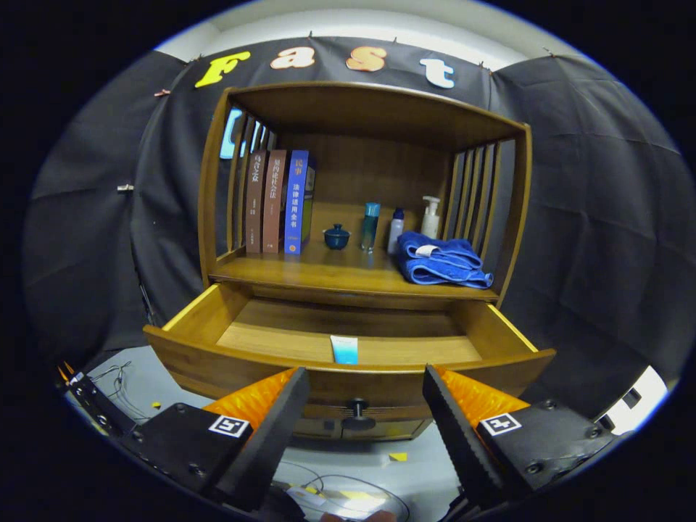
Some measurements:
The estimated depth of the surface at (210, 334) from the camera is 32.2cm.
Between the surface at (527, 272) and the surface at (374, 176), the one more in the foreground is the surface at (374, 176).
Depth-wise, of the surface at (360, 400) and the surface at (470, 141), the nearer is the surface at (360, 400).
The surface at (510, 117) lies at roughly 76.0cm from the camera.
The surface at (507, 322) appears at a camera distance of 30.2cm.
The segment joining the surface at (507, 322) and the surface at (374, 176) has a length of 54.5cm.
